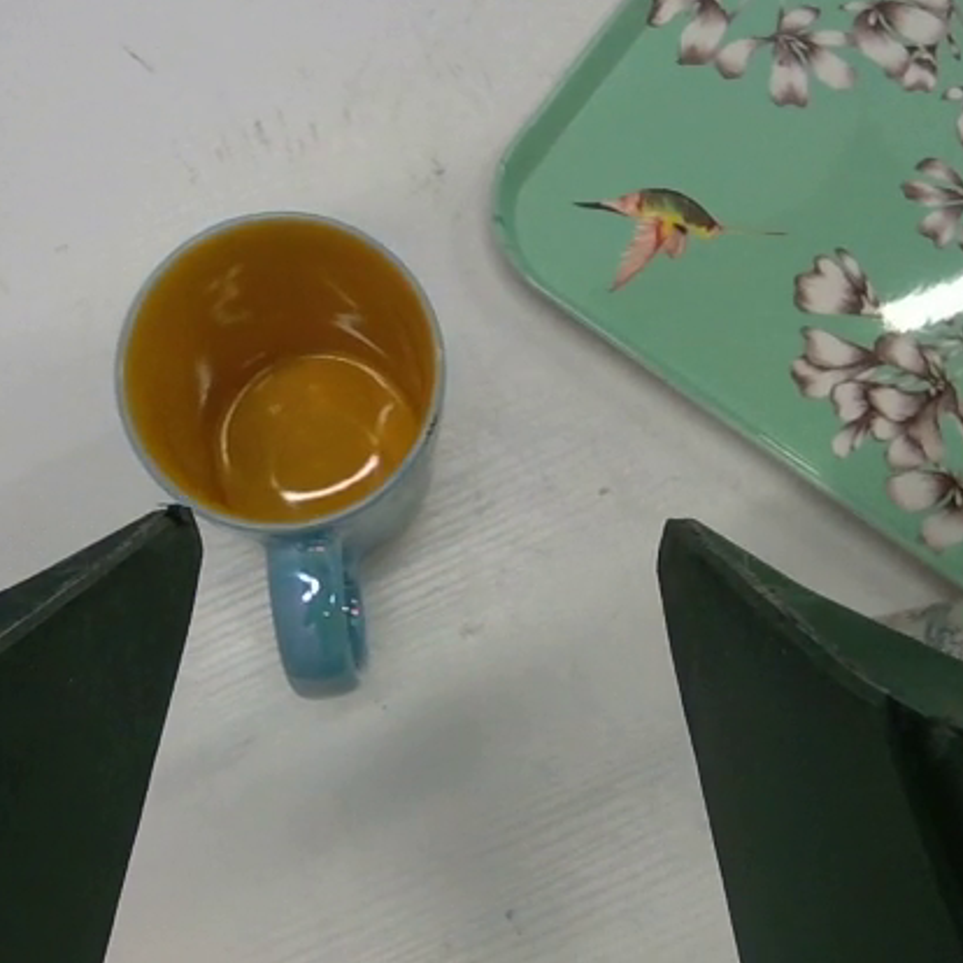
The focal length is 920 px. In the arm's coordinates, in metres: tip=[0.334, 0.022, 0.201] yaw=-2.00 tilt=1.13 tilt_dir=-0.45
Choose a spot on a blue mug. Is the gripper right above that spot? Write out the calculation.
Blue mug: pixel (284, 375)
Where the gripper would land: (421, 605)
Error right in the picture ≈ -0.052 m
Error up in the picture ≈ 0.082 m
Picture right, in the arm's axes = (cos(yaw), sin(yaw)) = (cos(-2.00), sin(-2.00)) = (-0.416, -0.909)
Picture up, in the arm's axes = (-sin(yaw), cos(yaw)) = (0.909, -0.416)
Move = error right · picture right + error up · picture up = -0.052 · (-0.416, -0.909) + 0.082 · (0.909, -0.416) = (0.096, 0.013) m
Goal = tip + move = (0.334, 0.022) + (0.096, 0.013) = (0.430, 0.035) m
Length of the move = √(0.096² + 0.013²) = 0.097 m
Lined up (within 0.02 m)? 0.097 ≥ 0.02, so no
